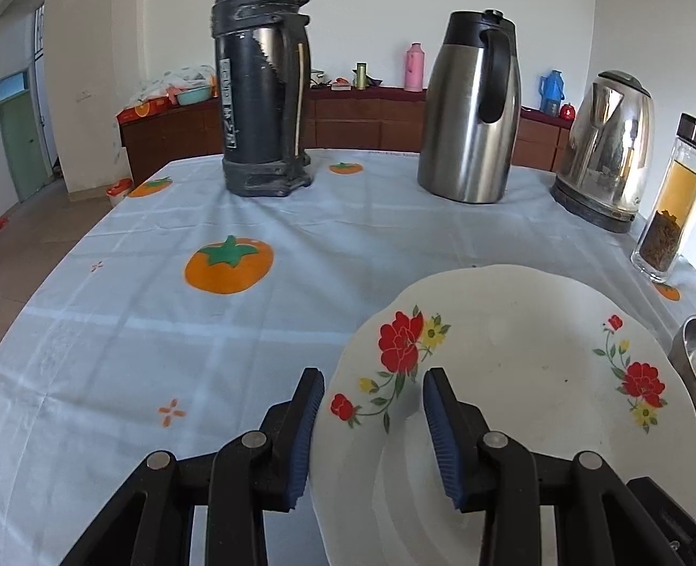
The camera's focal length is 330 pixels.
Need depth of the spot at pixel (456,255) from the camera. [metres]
approx. 0.307 m
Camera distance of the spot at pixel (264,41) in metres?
approx. 0.294 m
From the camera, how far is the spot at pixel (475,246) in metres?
approx. 0.323 m
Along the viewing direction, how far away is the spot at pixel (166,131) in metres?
approx. 1.936 m
